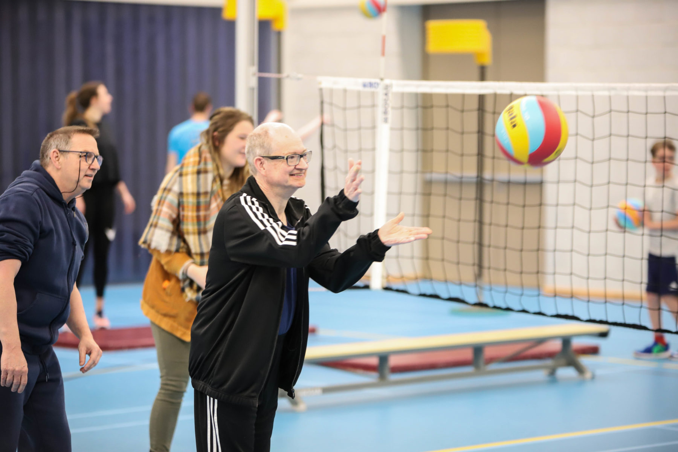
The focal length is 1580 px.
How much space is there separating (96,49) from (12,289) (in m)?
13.3

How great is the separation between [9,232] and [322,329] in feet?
29.6

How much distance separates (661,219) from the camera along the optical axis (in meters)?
11.6

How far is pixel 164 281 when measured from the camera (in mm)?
6621

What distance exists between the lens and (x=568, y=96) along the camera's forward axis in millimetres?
16687

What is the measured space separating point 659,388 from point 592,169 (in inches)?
249

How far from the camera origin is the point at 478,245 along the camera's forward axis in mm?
17875

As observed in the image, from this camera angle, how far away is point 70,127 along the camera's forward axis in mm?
5512

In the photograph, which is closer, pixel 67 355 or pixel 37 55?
pixel 67 355

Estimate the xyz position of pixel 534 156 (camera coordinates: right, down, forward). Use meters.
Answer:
(0.97, -0.34, 7.81)

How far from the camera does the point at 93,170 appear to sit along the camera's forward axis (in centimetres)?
545

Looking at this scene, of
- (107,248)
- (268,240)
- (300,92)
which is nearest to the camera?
(268,240)

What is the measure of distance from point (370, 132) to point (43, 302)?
14151mm

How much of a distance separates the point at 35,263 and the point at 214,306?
26.9 inches

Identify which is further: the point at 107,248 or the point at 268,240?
the point at 107,248

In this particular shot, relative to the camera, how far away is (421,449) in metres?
7.96

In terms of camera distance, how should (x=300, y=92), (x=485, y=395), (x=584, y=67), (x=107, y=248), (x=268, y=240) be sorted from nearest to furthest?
1. (x=268, y=240)
2. (x=485, y=395)
3. (x=107, y=248)
4. (x=584, y=67)
5. (x=300, y=92)

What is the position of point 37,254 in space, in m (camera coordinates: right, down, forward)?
(-0.97, 0.09, 5.08)

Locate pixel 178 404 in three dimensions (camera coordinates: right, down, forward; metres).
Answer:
(-0.66, 0.74, 6.52)

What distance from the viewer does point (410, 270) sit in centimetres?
1936

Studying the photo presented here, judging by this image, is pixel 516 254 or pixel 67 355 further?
pixel 516 254

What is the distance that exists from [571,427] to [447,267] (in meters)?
11.2

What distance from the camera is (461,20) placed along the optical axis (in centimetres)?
1493
